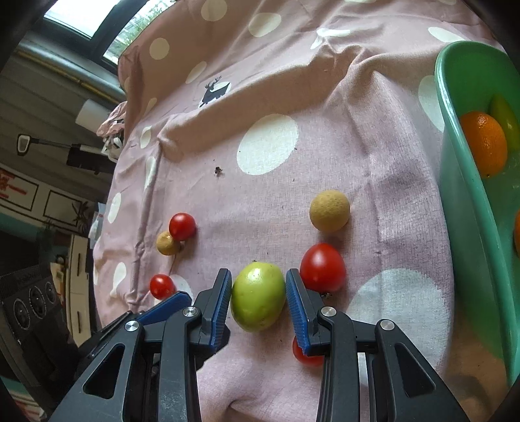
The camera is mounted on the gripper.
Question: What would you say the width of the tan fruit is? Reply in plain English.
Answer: The tan fruit measures 2.6 centimetres across.

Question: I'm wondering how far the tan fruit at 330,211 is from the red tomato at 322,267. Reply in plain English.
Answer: The real-world distance between the red tomato and the tan fruit is approximately 3.3 centimetres.

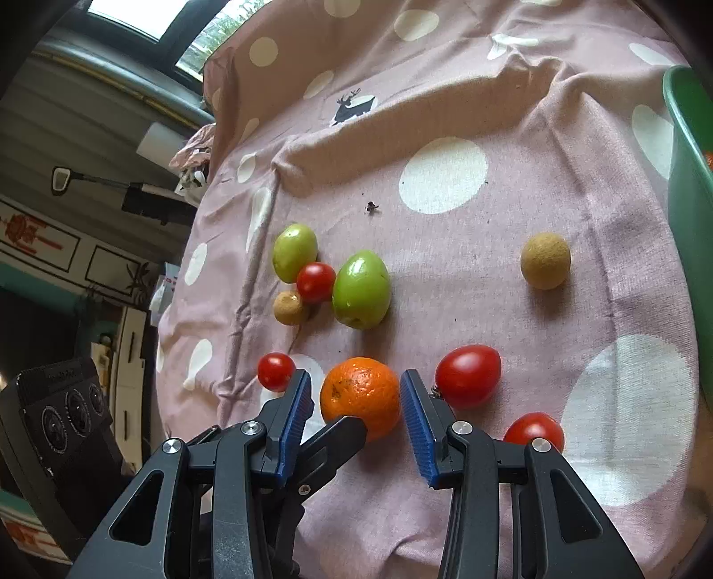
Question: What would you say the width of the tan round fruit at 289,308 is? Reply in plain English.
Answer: The tan round fruit at 289,308 measures 2.4 centimetres across.

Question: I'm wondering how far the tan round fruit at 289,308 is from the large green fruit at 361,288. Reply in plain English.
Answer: The real-world distance between the large green fruit at 361,288 and the tan round fruit at 289,308 is approximately 6.6 centimetres.

